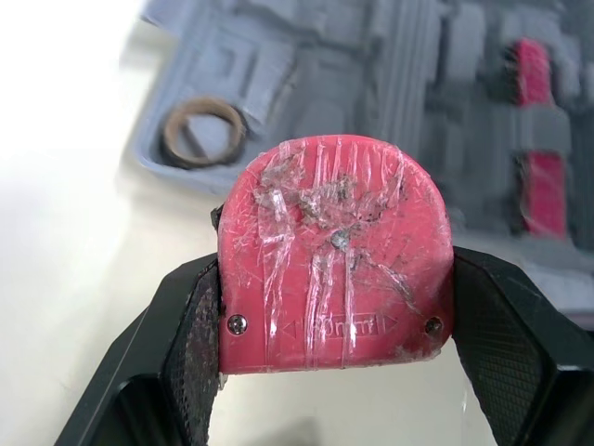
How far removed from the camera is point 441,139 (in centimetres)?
18.9

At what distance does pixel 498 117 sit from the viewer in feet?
0.633

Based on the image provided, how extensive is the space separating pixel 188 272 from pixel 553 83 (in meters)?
0.218

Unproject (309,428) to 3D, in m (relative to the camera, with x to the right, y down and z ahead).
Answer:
(0.003, 0.082, 0.146)

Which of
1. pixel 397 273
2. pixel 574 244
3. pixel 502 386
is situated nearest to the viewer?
pixel 502 386

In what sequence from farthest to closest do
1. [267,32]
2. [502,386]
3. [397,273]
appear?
[267,32]
[397,273]
[502,386]

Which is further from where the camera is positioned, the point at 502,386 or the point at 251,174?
the point at 251,174

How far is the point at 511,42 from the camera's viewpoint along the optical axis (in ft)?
0.689

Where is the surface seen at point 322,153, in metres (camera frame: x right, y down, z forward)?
(0.005, -0.018, 0.094)

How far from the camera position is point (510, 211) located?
0.567ft

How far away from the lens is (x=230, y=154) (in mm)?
176

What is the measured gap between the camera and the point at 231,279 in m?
0.088

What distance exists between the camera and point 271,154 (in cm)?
9.4

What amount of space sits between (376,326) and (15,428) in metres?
0.152

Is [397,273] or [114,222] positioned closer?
[397,273]

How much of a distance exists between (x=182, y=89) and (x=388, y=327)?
161 millimetres

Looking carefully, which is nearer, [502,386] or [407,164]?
[502,386]

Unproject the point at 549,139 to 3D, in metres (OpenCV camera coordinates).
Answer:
(0.126, -0.042, 0.185)

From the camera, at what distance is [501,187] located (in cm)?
17.8

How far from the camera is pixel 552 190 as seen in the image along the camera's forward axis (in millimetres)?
175

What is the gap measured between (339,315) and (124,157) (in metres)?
0.148

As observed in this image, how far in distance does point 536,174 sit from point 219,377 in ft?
0.567

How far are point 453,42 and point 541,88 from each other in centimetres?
5.4
